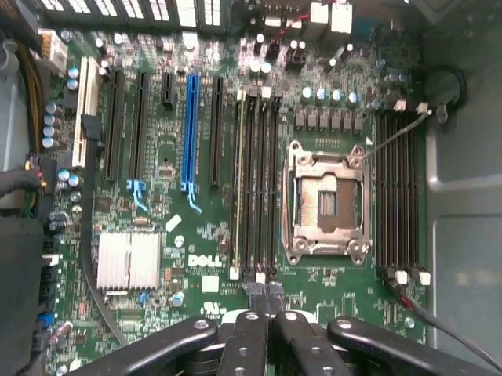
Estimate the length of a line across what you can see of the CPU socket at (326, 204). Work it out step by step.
Physical span ≈ 8.5 cm
Edge pixels: (326, 253), (327, 152)
Span in the image = √((327 − 326)² + (253 − 152)²) = 101 px
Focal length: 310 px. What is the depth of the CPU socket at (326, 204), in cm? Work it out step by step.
Distance from the camera = focal length × physical span / span in the image = 310 × 8.5 / 101 = 26.1 cm
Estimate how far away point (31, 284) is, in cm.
20.2
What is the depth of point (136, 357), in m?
0.080
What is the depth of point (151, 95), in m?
0.256
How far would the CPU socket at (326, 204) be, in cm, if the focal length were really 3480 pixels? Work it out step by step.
Distance from the camera = focal length × physical span / span in the image = 3480 × 8.5 / 101 = 292.9 cm
